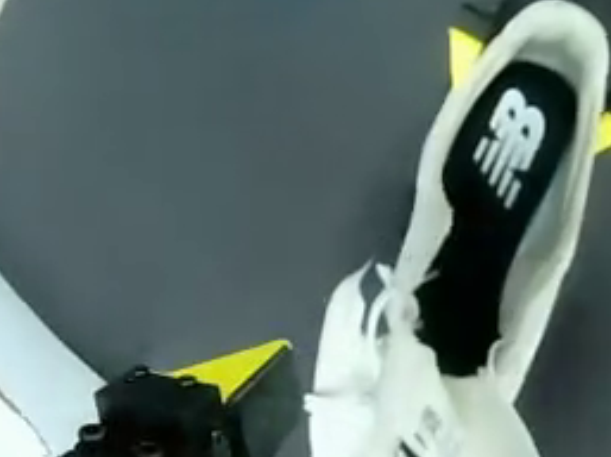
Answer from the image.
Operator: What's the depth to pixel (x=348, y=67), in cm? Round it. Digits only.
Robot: 31
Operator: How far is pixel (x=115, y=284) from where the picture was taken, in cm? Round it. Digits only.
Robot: 33
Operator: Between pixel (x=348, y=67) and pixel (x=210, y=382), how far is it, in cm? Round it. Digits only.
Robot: 25
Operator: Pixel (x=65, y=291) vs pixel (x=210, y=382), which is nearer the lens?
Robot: pixel (x=210, y=382)
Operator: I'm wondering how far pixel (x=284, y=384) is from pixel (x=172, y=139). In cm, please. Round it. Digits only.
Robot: 25
